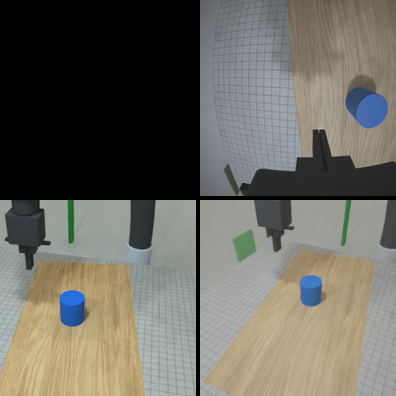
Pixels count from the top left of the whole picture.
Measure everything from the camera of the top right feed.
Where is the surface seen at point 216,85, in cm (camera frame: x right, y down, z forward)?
(-19.5, -3.0, 26.1)

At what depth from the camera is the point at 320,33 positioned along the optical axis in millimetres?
216

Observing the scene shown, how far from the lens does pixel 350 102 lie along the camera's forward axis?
0.698 feet

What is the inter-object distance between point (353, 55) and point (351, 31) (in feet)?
0.16

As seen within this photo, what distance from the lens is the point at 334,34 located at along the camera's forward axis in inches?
8.41

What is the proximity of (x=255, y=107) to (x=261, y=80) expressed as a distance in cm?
6.0

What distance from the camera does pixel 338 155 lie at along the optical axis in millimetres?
273

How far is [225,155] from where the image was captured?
142.1cm

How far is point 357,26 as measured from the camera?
204mm

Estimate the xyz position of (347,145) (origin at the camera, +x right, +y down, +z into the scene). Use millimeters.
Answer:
(113, 110, 265)

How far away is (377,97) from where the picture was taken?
169 mm

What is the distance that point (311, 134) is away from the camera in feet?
0.87

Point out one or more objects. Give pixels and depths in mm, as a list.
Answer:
- cylinder (366,107): 174 mm

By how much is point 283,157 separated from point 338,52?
0.27m

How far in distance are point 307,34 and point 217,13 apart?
146.5 centimetres
